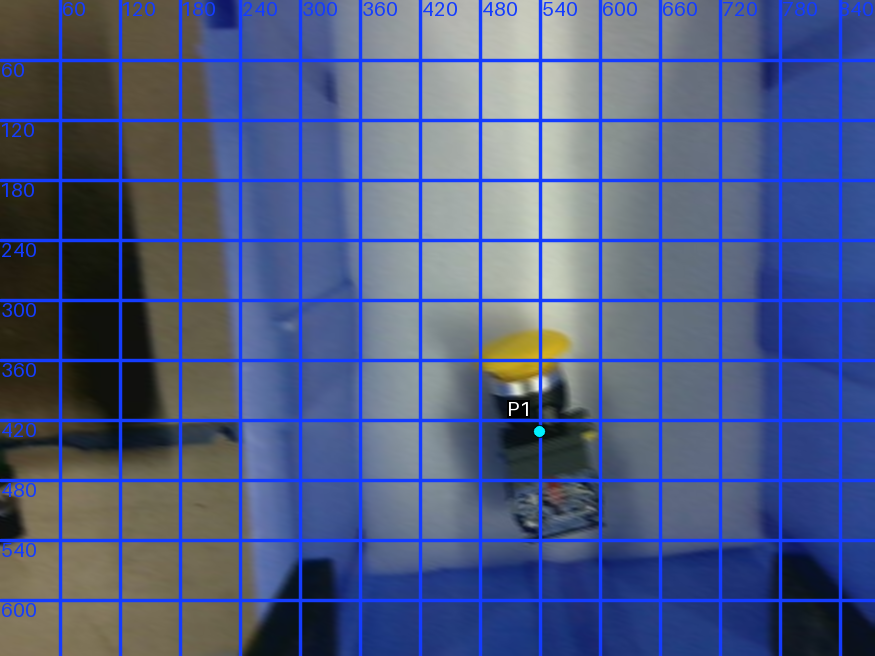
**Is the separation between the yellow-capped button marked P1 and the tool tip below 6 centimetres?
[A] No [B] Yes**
A

